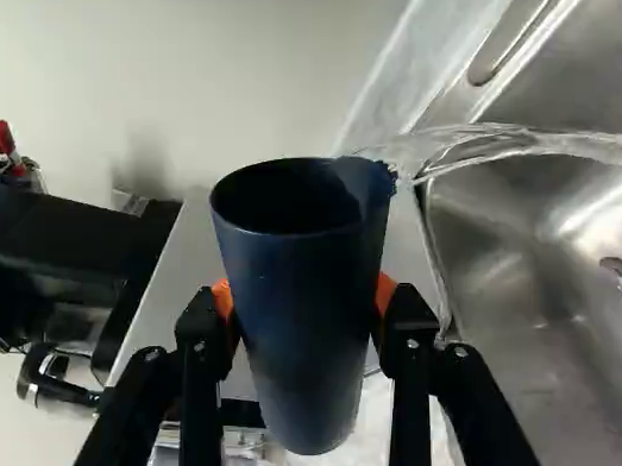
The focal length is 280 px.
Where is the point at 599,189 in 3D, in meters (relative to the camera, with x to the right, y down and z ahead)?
(0.357, -0.054, 0.351)

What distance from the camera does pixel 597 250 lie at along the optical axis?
351 mm

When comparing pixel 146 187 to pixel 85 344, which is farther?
pixel 146 187

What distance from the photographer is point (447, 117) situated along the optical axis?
37.7 cm

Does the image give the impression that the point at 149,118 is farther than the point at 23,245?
Yes

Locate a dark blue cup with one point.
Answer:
(309, 329)

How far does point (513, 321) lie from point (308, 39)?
1.446ft

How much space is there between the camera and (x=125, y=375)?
0.366 ft

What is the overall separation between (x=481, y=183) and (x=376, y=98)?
0.202 metres

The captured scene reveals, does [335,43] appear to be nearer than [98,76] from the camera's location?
Yes

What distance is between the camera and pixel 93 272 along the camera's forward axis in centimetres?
41.3

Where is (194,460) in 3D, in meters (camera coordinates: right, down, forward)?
(-0.035, 0.067, 0.085)

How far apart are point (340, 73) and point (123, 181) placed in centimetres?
52.0

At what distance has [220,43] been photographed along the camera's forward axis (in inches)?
16.02

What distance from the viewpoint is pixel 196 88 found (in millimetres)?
458

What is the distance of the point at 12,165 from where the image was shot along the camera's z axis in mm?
445

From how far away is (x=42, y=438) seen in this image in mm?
641

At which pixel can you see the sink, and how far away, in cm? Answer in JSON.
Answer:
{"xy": [529, 329], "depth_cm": 31.3}

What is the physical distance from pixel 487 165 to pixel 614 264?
0.179 m
